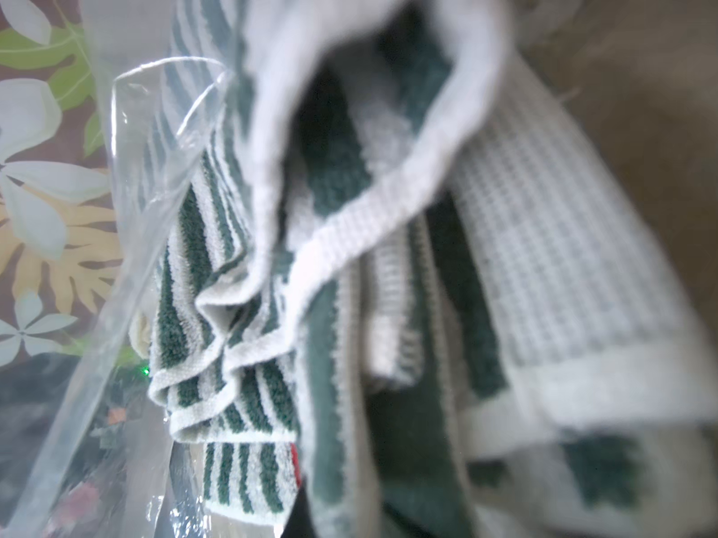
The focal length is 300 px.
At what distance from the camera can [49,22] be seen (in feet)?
1.297

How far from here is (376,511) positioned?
58mm

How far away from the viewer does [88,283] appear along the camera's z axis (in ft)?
1.769

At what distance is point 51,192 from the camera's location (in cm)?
46.1

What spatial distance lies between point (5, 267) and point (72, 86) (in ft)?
0.977

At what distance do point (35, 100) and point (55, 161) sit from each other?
3.22 inches

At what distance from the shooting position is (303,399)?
0.064m

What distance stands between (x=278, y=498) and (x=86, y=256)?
63.2cm

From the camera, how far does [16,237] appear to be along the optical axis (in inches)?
17.86

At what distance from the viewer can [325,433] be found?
0.200 ft

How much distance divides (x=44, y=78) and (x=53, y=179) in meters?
0.137

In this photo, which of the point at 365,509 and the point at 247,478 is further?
the point at 247,478

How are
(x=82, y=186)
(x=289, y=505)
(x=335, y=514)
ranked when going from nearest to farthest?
(x=335, y=514) → (x=289, y=505) → (x=82, y=186)

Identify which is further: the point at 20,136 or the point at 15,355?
the point at 15,355

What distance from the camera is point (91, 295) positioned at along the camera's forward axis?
551mm

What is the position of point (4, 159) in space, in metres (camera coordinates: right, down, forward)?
(-0.530, -0.153, 0.415)

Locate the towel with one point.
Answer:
(238, 279)

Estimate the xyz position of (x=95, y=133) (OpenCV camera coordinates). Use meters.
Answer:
(-0.435, -0.209, 0.469)
